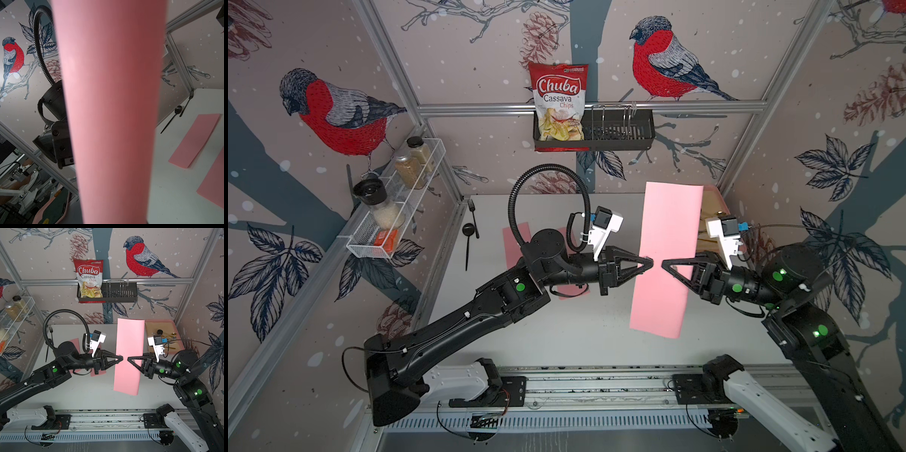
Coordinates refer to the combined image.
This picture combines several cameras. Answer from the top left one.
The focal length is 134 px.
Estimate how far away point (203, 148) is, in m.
0.552
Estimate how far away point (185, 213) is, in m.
0.433
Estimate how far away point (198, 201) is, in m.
0.433
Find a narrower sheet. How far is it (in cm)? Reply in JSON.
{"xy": [194, 139], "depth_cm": 61.3}
